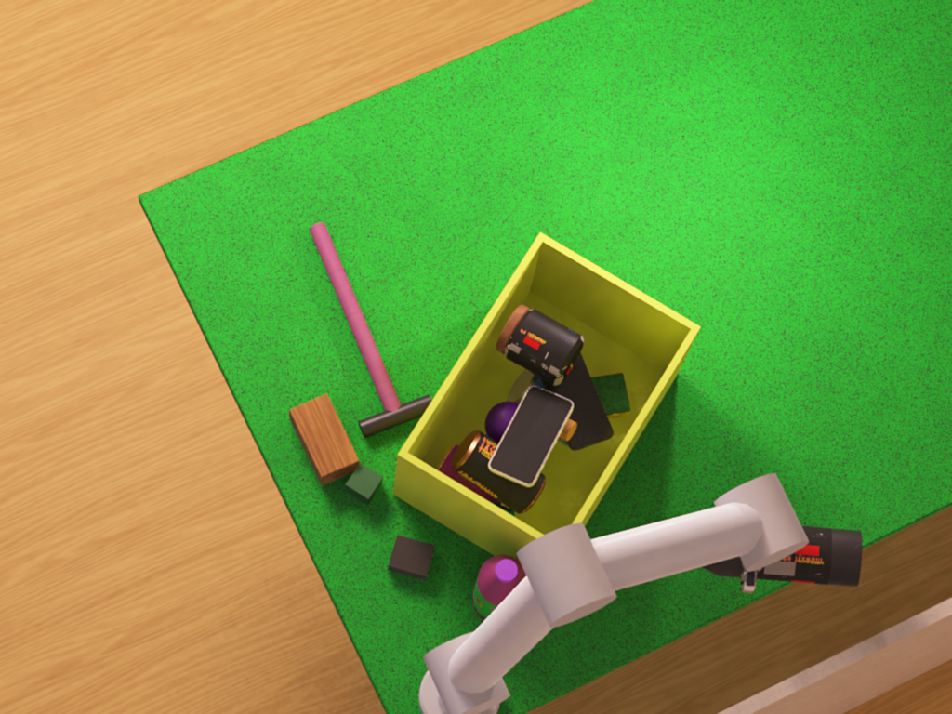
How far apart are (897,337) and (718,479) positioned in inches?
13.96

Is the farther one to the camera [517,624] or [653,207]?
[653,207]

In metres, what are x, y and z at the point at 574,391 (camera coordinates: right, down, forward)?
(0.139, 0.049, 3.441)

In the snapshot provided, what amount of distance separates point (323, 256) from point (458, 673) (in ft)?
2.38

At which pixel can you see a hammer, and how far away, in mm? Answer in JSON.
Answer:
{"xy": [365, 345], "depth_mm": 3552}

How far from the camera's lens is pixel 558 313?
3.61 meters

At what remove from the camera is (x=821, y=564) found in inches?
127.76

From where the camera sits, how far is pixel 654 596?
11.460 feet

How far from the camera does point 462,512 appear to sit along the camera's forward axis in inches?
133.22

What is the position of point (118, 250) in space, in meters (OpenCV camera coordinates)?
(-0.669, -0.199, 4.561)

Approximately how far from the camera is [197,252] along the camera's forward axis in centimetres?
360.5

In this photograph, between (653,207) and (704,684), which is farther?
(704,684)

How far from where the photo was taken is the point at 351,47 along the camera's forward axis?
471.4 centimetres

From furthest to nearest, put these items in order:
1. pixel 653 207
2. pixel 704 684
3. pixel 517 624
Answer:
pixel 704 684 > pixel 653 207 > pixel 517 624

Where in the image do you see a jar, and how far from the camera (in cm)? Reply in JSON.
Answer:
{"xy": [540, 344], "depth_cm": 336.7}

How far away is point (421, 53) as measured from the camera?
15.485 feet

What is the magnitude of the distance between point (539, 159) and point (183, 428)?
1094 mm

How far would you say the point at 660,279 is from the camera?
363.8 cm

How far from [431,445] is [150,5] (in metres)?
1.54
